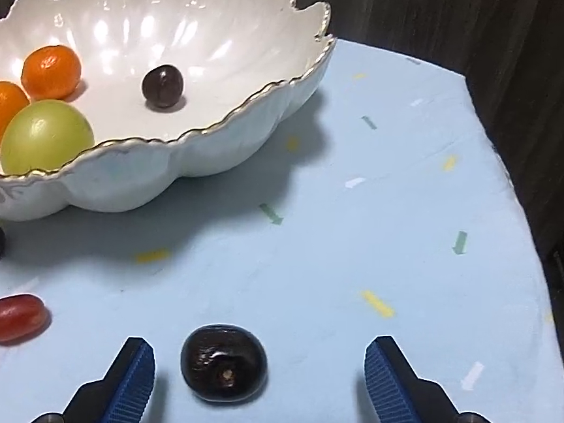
### Report the point-to-point distance between the tabletop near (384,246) and the dark plum near (224,363). In centimetres, please.
9.7

### Could you work out the distance between the scalloped bowl near (136,181) and the green fruit near (46,136) in centimetres?
6.0

### To grasp the dark plum, what opening width is needed in centimetres?
2.8

### How far off is the green fruit from whoever took this picture in centimetres?
15.9

### I need to know which is nearer the camera, the tabletop or the dark grape.
tabletop

